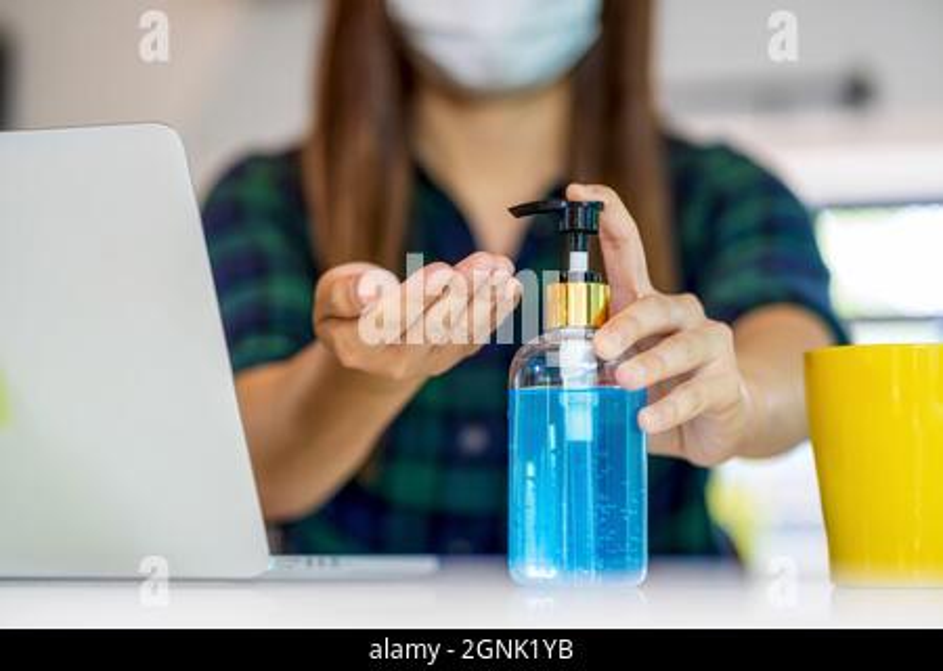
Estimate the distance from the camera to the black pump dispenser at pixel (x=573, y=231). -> ~0.912 meters.
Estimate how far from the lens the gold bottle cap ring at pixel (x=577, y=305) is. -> ~0.907 meters.
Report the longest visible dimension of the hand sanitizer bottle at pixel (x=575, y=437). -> ~0.186 meters.
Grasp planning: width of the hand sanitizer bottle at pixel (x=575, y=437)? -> ~0.063 meters.
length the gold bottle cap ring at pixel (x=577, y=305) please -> ~0.031 meters.
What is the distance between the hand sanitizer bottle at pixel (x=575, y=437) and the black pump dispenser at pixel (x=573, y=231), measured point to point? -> ~0.101 meters.
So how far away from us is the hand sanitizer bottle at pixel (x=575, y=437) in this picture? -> ~0.903 meters.
